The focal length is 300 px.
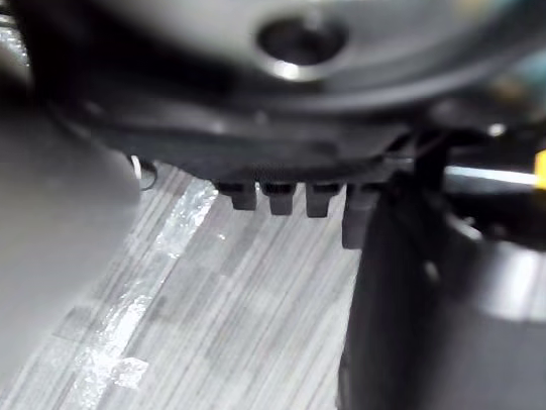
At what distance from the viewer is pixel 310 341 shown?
70.7 centimetres

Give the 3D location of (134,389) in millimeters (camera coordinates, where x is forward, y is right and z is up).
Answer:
(640, -292, -391)

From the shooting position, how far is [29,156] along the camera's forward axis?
0.071m

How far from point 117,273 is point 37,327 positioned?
0.581 m

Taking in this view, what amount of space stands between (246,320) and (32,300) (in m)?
0.632

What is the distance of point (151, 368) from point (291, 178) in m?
0.718

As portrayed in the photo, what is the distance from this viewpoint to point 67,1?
1.68 inches

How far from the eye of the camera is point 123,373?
635 mm

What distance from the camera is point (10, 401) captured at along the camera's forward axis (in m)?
0.602

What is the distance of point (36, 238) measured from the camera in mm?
81

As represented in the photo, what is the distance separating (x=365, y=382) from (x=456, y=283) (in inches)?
1.19

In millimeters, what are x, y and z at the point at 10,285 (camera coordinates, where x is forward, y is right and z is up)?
(78, -64, -20)

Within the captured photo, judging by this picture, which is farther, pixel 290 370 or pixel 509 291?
pixel 290 370

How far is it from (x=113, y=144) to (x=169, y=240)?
0.616 metres

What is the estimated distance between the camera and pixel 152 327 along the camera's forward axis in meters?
0.641

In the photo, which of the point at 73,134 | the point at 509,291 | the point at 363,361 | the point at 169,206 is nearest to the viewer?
the point at 509,291

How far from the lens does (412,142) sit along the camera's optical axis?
0.164ft

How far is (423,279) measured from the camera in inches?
1.69

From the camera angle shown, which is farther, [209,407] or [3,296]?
[209,407]

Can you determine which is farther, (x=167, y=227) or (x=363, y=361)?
(x=167, y=227)

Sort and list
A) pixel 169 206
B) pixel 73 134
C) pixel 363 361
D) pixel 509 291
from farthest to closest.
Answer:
pixel 169 206
pixel 73 134
pixel 363 361
pixel 509 291

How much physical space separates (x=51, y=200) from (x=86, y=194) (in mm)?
14

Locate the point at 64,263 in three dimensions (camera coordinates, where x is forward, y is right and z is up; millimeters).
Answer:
(98, -64, -18)
